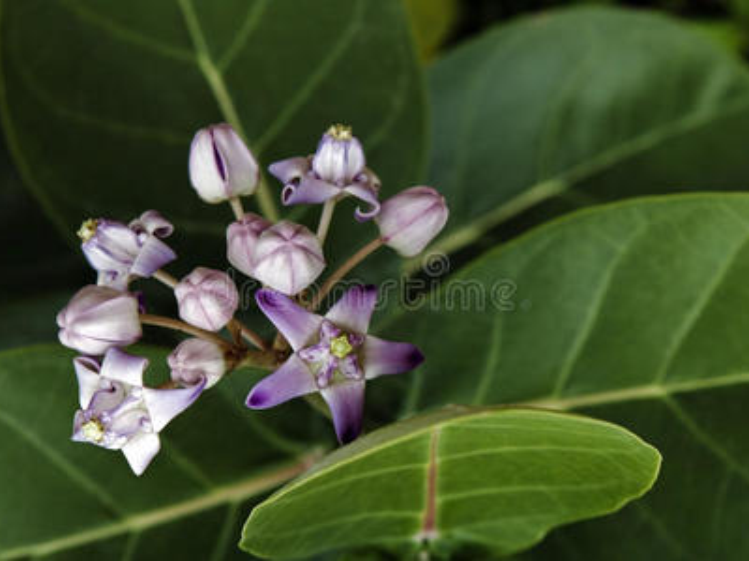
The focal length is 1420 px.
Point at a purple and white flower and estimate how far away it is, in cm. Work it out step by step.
Pixel: (330, 356)
Edge pixels: (261, 380), (422, 358)
Size in the image = sqrt((422 - 261)^2 + (380 - 358)^2) = 162 px
Physical size ≈ 3.6 cm
Depth = focal length * physical size / size in the image = 1420 * 3.6 / 162 = 31.6 cm
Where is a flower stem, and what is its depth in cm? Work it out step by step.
Pixel: (186, 330)
Edge pixels: (141, 315), (234, 345)
Size in the image = sqrt((234 - 141)^2 + (345 - 315)^2) = 98 px
Physical size ≈ 2.2 cm
Depth = focal length * physical size / size in the image = 1420 * 2.2 / 98 = 31.9 cm
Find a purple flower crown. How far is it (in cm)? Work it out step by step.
Pixel: (218, 300)
Edge pixels: (79, 386), (435, 191)
Size in the image = sqrt((435 - 79)^2 + (386 - 191)^2) = 406 px
Physical size ≈ 9.2 cm
Depth = focal length * physical size / size in the image = 1420 * 9.2 / 406 = 32.2 cm
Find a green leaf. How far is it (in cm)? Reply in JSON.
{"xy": [587, 116], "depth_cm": 45.3}
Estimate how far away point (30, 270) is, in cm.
46.0
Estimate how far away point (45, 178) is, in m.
0.383
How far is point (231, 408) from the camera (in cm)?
36.4
